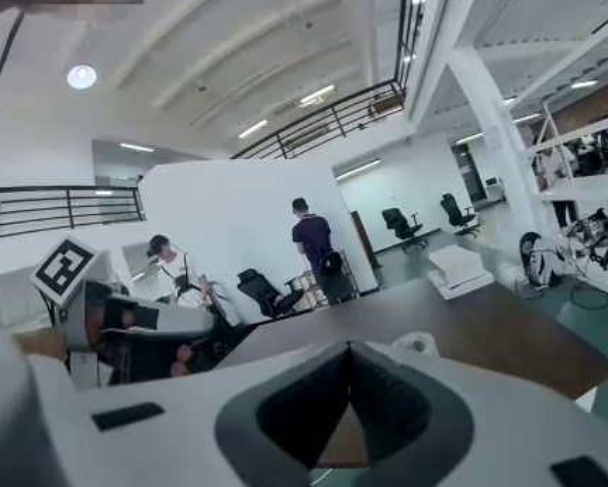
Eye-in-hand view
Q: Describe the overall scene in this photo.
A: A gripper is held over a brown tabletop in a bright, white-walled indoor space with a railed upper level. Two people stand beyond the table, one in a white top and one in a dark top, with black office chairs around the room. A black-and-white square marker is on the left, and cables and equipment are on the right.
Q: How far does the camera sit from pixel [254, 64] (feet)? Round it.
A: Estimated at 16 feet.
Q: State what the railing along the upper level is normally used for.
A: It keeps people from falling off the edge.
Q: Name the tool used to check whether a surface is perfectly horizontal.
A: A spirit level
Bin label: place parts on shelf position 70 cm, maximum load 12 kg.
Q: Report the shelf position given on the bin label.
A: 70 cm
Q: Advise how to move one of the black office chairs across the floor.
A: Roll it by its backrest
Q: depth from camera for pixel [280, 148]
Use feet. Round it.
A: I'd say 16 feet.
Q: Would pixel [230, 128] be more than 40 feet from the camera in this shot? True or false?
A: false
